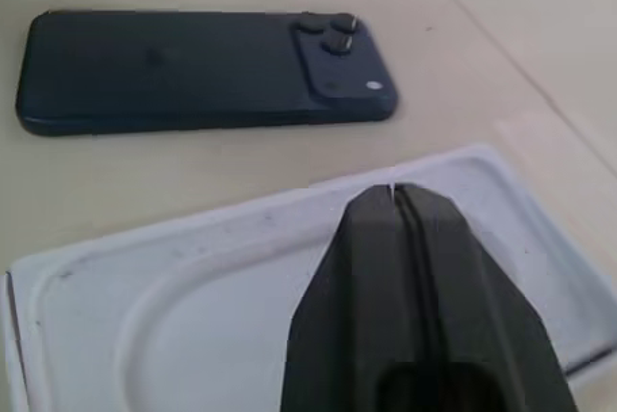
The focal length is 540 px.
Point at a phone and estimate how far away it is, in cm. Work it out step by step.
Location: (299, 50)
Edge pixels: (22, 73), (387, 73)
Apparent span = 387 − 22 = 365 px
Real span ≈ 16.4 cm
Distance from the camera = focal length × real span / apparent span = 540 × 16.4 / 365 = 24.3 cm
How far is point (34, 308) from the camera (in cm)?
16.1
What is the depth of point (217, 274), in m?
0.180
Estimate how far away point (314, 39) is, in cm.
27.3
